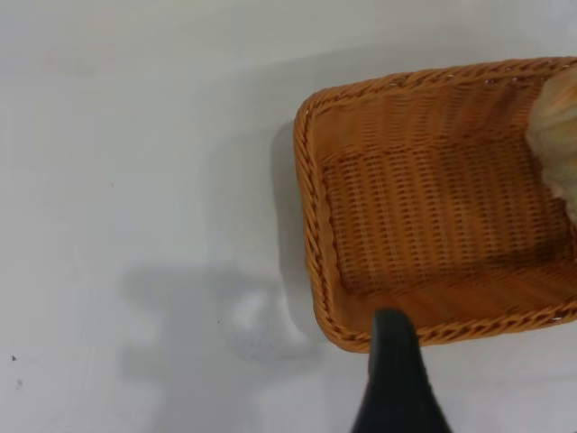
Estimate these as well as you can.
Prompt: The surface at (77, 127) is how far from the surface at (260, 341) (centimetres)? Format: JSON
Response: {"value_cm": 24.6}

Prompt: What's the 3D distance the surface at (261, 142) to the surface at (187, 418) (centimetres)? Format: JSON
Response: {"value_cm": 25.0}

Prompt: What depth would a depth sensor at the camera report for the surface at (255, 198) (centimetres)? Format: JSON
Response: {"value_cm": 50.2}

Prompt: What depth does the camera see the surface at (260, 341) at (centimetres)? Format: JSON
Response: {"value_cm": 48.4}

